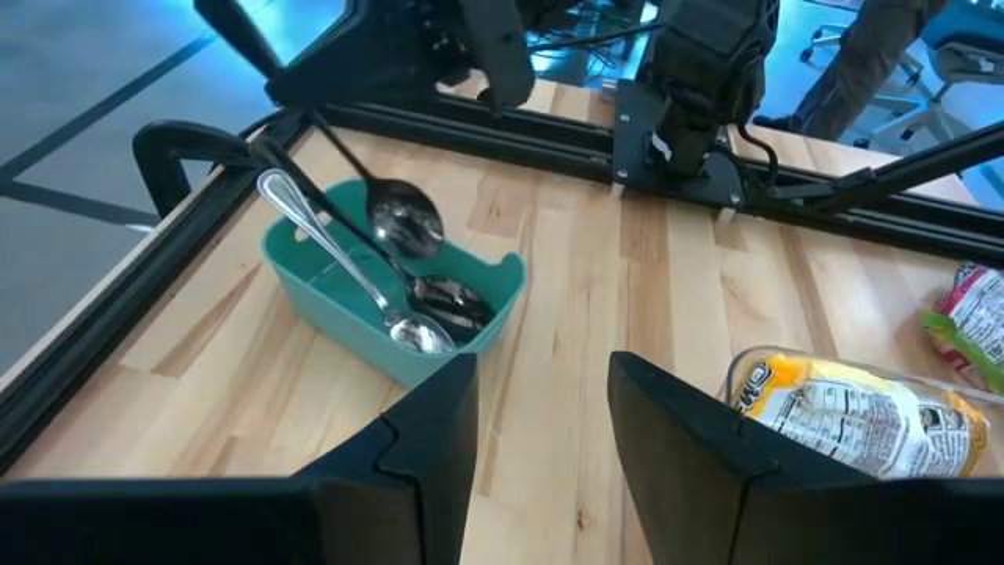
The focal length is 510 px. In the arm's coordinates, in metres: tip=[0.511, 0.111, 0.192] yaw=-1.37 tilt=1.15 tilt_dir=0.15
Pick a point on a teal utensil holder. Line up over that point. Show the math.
Teal utensil holder: at (356, 324)
Where the gripper would land: below the image
Gap right in the image: about -0.081 m
Gap up in the image: about 0.125 m
Image right, in the arm's axes = (cos(yaw), sin(yaw)) = (cos(-1.37), sin(-1.37)) = (0.199, -0.980)
Image up, in the arm's axes = (-sin(yaw), cos(yaw)) = (0.980, 0.199)
Move = gap right * image right + gap up * image up = -0.081 * (0.199, -0.980) + 0.125 * (0.980, 0.199) = (0.106, 0.104) m
Target = tip + move = (0.511, 0.111) + (0.106, 0.104) = (0.617, 0.215) m
Length of the move = sqrt(0.106^2 + 0.104^2) = 0.148 m
Lined up to begin with (within 0.02 m)? 0.148 >= 0.02, so no
